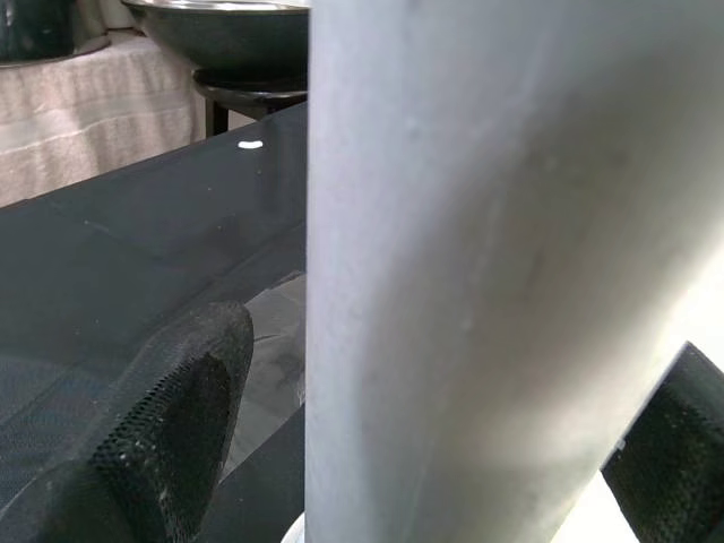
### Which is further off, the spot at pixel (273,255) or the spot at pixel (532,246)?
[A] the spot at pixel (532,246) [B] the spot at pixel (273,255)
B

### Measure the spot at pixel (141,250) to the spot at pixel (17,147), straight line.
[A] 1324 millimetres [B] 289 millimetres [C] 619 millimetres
C

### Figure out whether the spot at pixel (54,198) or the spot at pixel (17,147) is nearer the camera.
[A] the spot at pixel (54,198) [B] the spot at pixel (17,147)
A

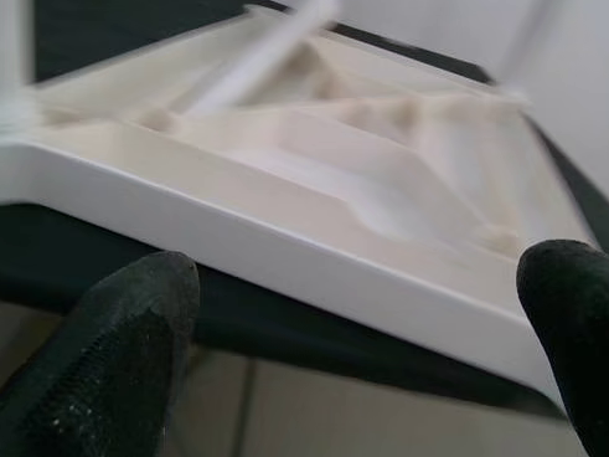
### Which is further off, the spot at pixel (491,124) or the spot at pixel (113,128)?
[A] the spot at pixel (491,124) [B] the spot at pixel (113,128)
A

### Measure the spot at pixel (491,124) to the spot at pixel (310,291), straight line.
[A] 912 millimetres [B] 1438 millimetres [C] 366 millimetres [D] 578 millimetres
C

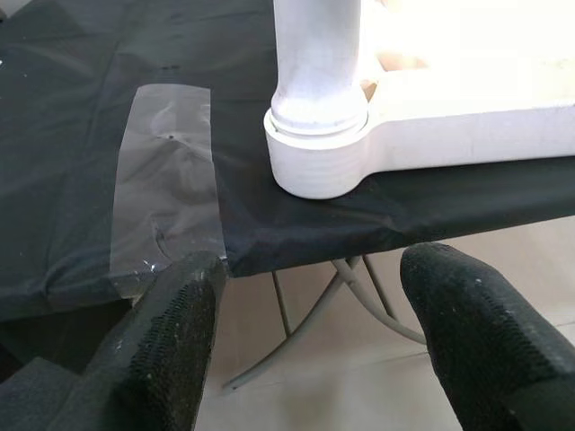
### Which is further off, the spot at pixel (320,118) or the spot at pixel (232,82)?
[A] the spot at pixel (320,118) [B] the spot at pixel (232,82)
B

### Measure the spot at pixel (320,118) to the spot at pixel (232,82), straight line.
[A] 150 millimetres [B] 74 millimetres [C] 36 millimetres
A

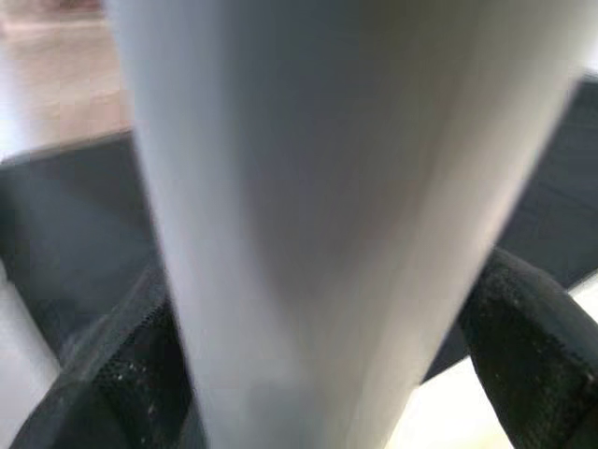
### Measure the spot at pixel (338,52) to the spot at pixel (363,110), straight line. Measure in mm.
7 millimetres.

